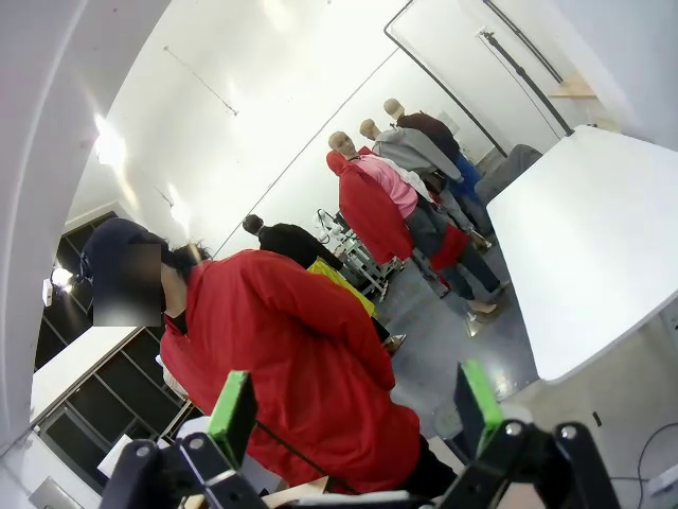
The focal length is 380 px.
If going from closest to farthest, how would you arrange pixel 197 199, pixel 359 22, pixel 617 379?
1. pixel 617 379
2. pixel 359 22
3. pixel 197 199

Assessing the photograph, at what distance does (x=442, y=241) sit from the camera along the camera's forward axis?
2425mm

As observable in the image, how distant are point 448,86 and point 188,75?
3.430 meters

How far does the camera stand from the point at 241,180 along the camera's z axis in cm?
521.5

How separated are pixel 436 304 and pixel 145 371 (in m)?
5.554

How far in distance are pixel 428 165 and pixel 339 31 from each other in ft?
7.426

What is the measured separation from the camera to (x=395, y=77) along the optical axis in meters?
4.233

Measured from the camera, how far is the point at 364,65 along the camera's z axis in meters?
4.173

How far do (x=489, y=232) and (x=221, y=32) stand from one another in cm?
405.0

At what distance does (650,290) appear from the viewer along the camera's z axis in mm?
511

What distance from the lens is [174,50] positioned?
4225 millimetres

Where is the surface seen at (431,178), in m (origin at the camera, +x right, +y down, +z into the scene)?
(0.769, -0.727, 3.086)

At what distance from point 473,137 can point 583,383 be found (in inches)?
148.09

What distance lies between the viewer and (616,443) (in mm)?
1012

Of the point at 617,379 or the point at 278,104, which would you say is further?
the point at 278,104

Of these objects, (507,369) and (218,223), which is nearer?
(507,369)

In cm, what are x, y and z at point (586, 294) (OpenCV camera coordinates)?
(50.3, 5.9, 66.4)

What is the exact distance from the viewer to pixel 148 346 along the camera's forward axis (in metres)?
6.538

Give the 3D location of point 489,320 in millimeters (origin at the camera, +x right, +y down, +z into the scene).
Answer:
(1018, 378, 2436)

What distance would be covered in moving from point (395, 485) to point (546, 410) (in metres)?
1.013

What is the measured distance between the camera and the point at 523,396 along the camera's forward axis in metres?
1.646

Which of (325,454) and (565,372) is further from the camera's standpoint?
(325,454)

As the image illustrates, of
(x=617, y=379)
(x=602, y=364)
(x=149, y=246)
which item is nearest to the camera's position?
(x=149, y=246)
